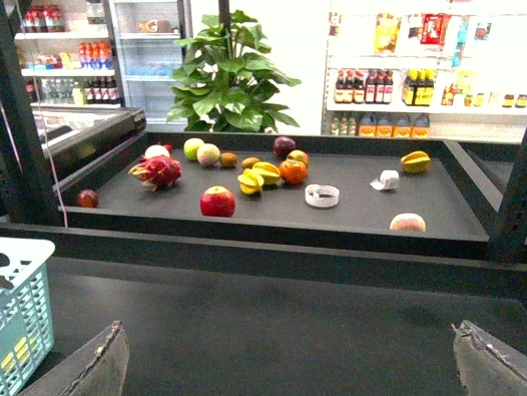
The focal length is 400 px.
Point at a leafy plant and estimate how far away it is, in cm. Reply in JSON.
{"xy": [203, 100], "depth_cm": 222.8}
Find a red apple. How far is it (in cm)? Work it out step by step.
Pixel: (216, 201)
Edges: (200, 201), (234, 201)
Size in pixels = 234 − 200 = 34 px
Actual size ≈ 8.8 cm
Distance = focal length × actual size / size in pixels = 400 × 8.8 / 34 = 103.5 cm
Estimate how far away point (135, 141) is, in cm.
146.6
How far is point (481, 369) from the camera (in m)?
0.09
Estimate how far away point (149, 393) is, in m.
0.60
